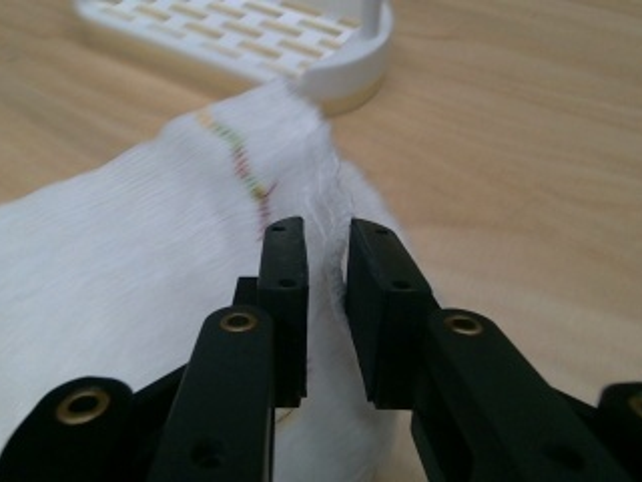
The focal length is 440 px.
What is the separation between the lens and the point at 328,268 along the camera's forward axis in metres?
0.102

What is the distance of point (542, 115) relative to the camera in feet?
0.615

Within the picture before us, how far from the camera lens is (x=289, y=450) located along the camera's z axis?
0.087m

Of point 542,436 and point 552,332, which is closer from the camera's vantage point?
point 542,436

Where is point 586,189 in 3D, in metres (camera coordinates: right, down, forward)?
(0.097, -0.019, 0.167)

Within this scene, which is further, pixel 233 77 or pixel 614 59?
pixel 614 59

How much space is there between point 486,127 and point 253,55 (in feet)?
0.339

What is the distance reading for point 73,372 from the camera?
100 mm

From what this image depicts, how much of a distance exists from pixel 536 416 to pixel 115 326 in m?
0.092

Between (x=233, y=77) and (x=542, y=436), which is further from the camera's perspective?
(x=233, y=77)

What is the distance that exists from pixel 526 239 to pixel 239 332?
4.86 inches

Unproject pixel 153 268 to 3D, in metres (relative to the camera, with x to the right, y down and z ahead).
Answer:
(-0.044, 0.007, 0.112)

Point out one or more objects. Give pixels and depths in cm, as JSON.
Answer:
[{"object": "cloth", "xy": [67, 262], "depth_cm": 12.3}]

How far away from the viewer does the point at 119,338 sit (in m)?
0.103

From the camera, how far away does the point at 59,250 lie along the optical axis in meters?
0.127

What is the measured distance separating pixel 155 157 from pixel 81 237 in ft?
0.119

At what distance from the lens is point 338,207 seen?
10.9 centimetres

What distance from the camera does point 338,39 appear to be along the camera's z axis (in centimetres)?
19.5
